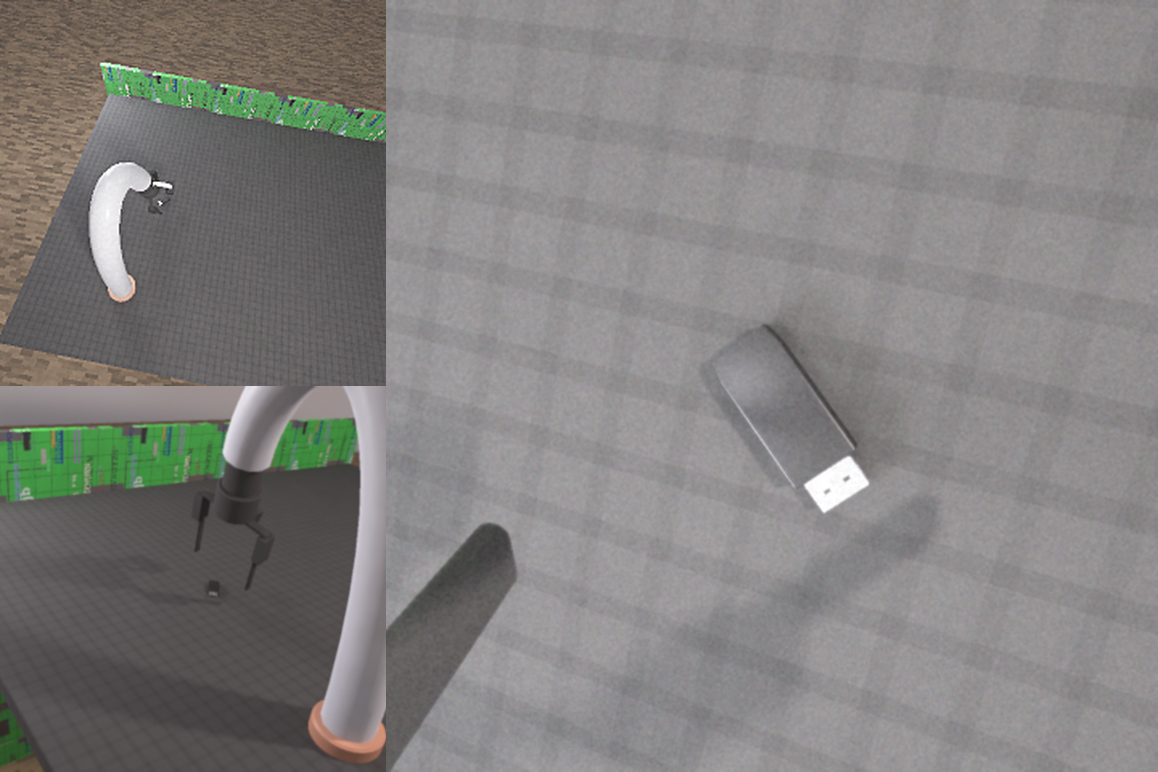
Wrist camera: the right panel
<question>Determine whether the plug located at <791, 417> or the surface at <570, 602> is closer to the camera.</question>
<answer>The plug located at <791, 417>.</answer>
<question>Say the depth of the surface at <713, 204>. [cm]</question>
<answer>Approximately 14.5 cm.</answer>
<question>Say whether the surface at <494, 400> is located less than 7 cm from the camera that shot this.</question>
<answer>No.</answer>
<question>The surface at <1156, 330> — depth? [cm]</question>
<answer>Approximately 12.6 cm.</answer>
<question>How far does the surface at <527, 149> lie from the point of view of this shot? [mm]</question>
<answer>Approximately 156 mm.</answer>
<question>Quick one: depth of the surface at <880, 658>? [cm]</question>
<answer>Approximately 14.6 cm.</answer>
